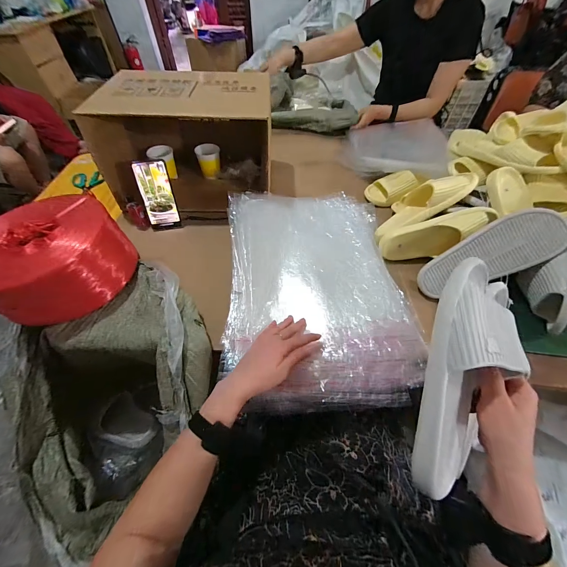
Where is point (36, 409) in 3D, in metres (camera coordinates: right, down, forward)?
(-0.490, 0.249, 0.523)

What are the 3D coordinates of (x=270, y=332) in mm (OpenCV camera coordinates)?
(-23, 85, 457)

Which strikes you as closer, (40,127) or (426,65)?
(426,65)

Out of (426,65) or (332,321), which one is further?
(426,65)

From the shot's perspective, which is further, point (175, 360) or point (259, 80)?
point (259, 80)

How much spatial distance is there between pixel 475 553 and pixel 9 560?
4.425 feet

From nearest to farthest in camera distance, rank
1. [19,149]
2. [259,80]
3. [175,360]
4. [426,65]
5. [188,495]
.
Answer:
[188,495]
[175,360]
[259,80]
[426,65]
[19,149]

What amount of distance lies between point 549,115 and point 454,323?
66.0 centimetres

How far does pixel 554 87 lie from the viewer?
979mm

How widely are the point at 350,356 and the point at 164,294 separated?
1.135ft

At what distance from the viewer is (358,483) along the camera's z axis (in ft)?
1.389

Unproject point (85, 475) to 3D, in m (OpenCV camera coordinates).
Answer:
(-0.391, 0.381, 0.523)

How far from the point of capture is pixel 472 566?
1.023ft

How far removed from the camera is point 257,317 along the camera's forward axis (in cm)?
49.7

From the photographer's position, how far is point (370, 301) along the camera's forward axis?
1.706 feet

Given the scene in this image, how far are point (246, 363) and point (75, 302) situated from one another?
396 millimetres

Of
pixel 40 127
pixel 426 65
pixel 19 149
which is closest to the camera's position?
pixel 426 65

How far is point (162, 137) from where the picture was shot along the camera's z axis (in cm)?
80.4

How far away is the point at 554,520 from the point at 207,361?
30.70 inches

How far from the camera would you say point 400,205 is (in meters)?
0.730

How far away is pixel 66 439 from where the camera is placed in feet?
1.785

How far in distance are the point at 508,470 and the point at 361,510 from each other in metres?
0.197

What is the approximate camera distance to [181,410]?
1.464 ft
